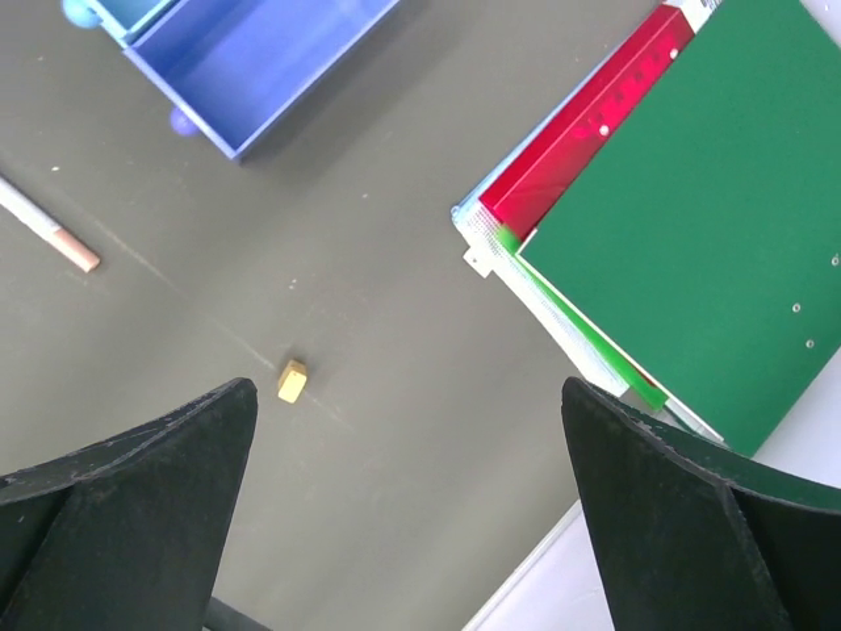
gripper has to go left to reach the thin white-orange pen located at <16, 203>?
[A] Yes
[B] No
A
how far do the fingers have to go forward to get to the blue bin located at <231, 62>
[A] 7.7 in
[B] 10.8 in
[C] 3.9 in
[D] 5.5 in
B
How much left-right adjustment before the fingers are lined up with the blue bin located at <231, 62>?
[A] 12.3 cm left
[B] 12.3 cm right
A
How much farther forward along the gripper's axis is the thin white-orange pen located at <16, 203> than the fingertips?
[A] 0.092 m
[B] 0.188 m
B
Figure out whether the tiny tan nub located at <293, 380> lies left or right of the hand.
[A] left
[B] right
A
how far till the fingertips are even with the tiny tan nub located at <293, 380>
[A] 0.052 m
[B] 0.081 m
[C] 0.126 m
C
